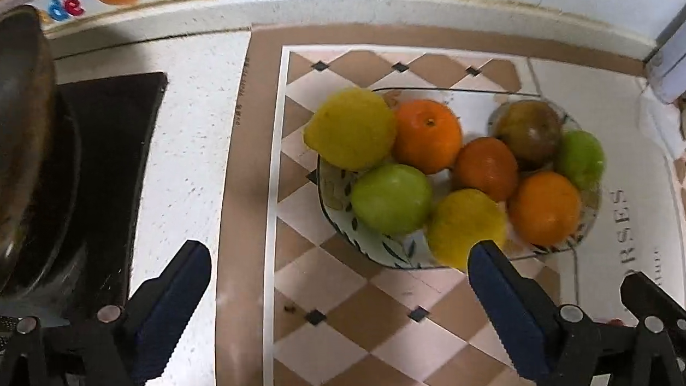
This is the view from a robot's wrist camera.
Q: Which is farther away in this picture, the plate or the fruit located at x=352, y=129? Reply in plain English.
A: Between the plate and the fruit located at x=352, y=129, the one lying at greater depth is the plate.
Q: For my lab report, what is the width of the fruit located at x=352, y=129? Answer in centimeters. Reply in plain English.
A: A gripper closing on the fruit located at x=352, y=129 needs an opening of about 5.9 centimetres.
Q: Please give distance of the fruit located at x=352, y=129 from the plate located at x=476, y=107. Answer in centimeters. Reply in plain English.
A: The distance separating the fruit located at x=352, y=129 and the plate located at x=476, y=107 is roughly 14.6 centimetres.
